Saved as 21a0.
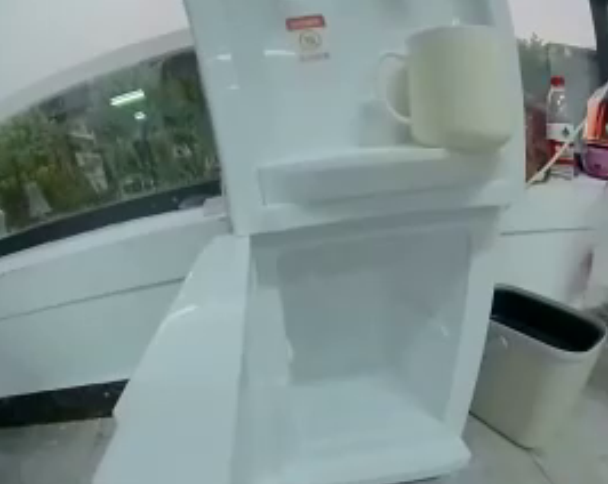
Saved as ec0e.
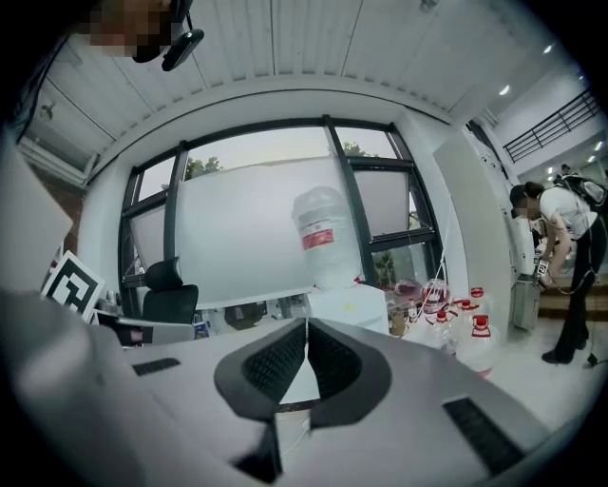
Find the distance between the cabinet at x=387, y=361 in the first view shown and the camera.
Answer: 23.3 inches.
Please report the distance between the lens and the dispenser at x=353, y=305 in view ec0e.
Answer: 19.6 inches.
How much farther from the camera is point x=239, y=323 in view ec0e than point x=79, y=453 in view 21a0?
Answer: 23.0 inches.
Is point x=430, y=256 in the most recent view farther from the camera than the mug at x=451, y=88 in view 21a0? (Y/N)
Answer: Y.
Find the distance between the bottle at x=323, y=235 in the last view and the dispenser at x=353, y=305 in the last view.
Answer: 11.6 inches.
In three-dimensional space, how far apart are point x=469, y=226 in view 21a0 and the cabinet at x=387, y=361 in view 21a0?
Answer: 11.4 inches.
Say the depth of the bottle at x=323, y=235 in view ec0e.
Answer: 22.3 inches.
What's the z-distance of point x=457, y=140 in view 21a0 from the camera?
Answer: 11.6 inches.
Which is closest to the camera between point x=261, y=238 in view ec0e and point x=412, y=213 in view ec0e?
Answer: Point x=261, y=238 in view ec0e.
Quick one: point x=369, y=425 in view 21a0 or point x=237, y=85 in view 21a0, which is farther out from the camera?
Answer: Point x=369, y=425 in view 21a0.
